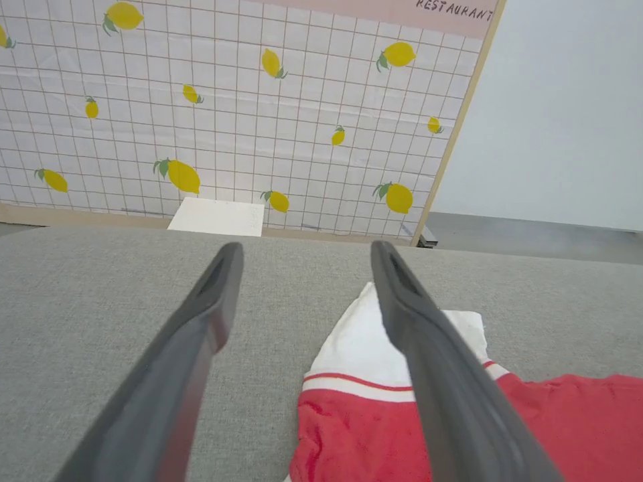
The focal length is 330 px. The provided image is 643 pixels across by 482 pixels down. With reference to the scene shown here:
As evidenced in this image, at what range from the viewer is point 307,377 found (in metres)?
0.241

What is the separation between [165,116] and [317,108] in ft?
1.202

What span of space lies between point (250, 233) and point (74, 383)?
58.1 cm

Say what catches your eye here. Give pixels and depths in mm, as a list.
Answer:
- white box [218,216]: 820 mm
- lemon-patterned wall panel [200,100]: 727 mm

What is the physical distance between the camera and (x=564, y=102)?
103.0 centimetres

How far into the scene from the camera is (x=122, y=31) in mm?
626

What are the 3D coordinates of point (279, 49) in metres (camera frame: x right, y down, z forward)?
(-0.092, -0.423, 0.691)

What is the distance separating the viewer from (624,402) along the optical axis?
0.274 meters

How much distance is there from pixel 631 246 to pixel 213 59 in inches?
66.52

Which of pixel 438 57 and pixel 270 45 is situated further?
pixel 438 57

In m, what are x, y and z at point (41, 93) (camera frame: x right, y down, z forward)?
(-0.647, -0.343, 0.668)

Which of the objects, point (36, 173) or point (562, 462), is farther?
point (36, 173)

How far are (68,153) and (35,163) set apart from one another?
0.329ft

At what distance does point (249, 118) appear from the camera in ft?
2.511

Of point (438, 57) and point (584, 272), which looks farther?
point (438, 57)

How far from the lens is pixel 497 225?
50.68 inches

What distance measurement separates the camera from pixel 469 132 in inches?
41.14

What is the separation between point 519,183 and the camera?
1.178m
